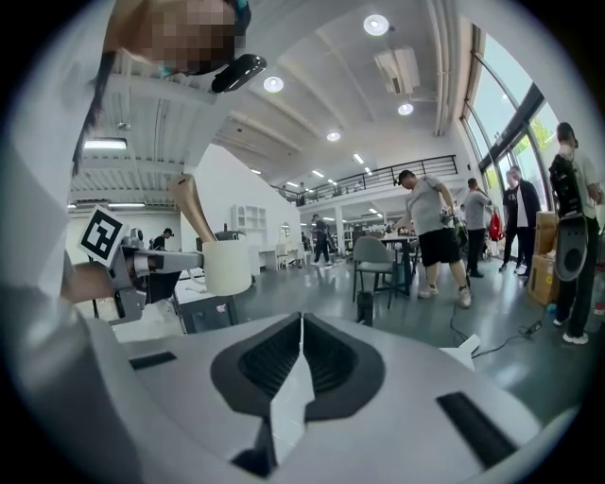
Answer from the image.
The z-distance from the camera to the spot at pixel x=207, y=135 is 5 ft.
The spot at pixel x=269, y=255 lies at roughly 14 ft from the camera.
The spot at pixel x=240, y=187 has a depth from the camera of 12 ft.
